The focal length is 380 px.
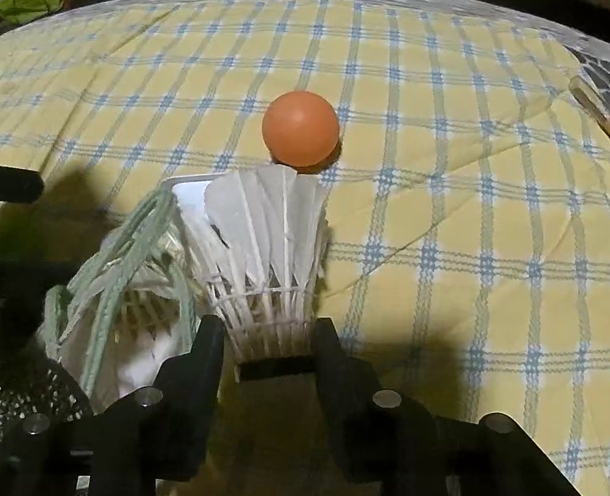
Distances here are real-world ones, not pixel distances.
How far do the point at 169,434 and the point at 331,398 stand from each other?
1.49 inches

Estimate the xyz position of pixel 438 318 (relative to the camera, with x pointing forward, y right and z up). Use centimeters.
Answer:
(15.2, 5.7, -3.0)

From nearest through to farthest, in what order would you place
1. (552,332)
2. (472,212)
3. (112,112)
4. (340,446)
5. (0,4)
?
(340,446) < (552,332) < (472,212) < (112,112) < (0,4)

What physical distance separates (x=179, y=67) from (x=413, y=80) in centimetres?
16.4

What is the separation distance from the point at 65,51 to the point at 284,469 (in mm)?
379

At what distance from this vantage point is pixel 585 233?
163 millimetres

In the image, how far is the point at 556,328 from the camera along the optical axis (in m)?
0.144

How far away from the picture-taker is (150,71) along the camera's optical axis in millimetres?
241

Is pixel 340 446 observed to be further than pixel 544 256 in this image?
No

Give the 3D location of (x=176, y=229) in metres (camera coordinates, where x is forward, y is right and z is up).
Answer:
(0.126, -0.044, 0.006)

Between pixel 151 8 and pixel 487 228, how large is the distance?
0.347m

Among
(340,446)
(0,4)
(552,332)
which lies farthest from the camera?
(0,4)

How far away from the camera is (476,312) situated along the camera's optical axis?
0.152 meters

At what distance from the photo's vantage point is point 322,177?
18.7 cm

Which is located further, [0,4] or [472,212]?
[0,4]

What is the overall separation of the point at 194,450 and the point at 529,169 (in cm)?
20.7

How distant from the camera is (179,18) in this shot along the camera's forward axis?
0.276 meters

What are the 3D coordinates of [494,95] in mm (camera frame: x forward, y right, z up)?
(211, 127, 96)

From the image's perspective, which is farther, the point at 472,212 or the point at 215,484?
the point at 472,212

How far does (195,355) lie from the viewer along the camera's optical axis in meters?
0.095

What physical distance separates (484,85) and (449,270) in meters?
0.141

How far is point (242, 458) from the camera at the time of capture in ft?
0.425

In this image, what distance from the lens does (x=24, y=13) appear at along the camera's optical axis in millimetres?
795
